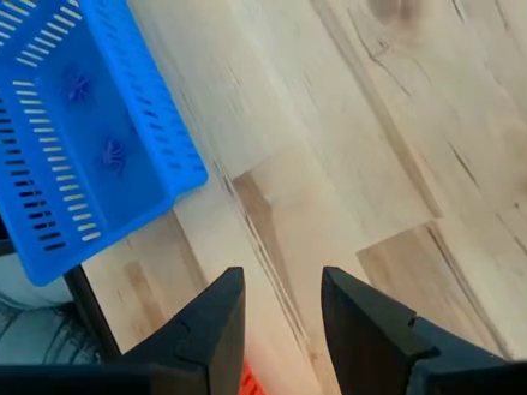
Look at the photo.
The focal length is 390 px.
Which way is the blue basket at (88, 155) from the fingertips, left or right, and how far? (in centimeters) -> 11.9 centimeters to the left
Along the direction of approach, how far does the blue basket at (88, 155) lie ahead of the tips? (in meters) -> 0.161 meters
